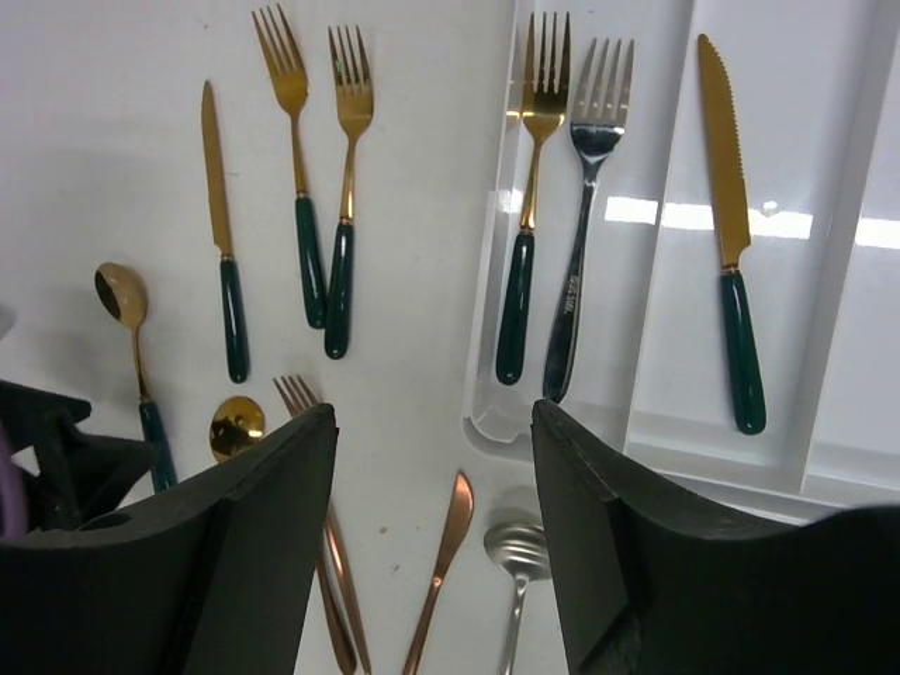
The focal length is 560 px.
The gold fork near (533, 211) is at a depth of 300 mm.
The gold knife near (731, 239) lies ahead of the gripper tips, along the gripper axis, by 132 mm.
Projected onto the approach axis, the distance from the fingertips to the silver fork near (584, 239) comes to 148 mm.
